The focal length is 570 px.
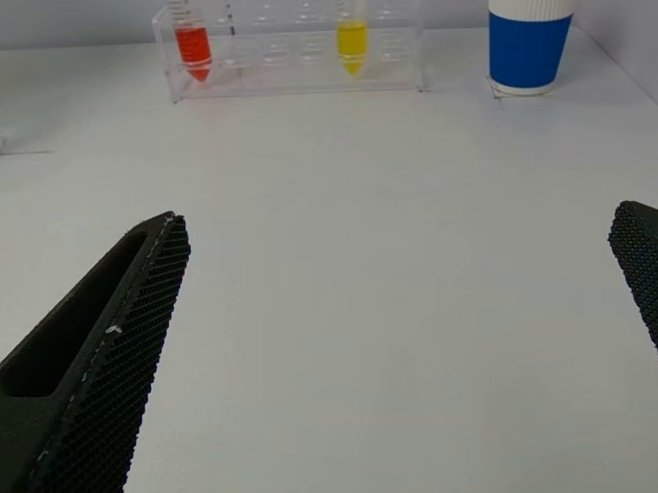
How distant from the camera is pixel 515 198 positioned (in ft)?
1.222

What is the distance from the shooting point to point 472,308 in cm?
29.7

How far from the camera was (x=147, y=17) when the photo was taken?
67.1 cm

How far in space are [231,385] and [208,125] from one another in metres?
0.286

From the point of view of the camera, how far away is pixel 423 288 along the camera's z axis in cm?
31.1

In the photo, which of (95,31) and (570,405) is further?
(95,31)

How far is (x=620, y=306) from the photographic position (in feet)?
0.949

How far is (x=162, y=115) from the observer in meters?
0.514

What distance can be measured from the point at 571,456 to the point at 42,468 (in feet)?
0.707

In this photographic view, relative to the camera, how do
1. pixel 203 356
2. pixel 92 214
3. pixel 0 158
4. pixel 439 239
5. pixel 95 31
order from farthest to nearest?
pixel 95 31 → pixel 0 158 → pixel 92 214 → pixel 439 239 → pixel 203 356

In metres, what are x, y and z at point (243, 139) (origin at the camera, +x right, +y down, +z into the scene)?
(-0.069, -0.088, 0.467)

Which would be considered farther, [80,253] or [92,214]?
[92,214]

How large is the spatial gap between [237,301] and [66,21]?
0.533m

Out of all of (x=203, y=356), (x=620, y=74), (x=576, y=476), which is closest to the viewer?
(x=576, y=476)

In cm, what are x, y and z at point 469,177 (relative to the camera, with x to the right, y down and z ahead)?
(10.0, -4.9, 39.8)

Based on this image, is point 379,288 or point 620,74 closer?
point 379,288

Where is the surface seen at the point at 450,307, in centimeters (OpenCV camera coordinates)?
(6.5, 3.2, 29.8)

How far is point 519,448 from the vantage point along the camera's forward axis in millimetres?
231

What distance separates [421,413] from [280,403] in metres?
0.064

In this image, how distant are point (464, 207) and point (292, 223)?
0.113m

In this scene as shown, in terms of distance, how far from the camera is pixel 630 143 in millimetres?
419

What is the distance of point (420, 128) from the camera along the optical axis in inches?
18.08

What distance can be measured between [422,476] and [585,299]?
0.138m
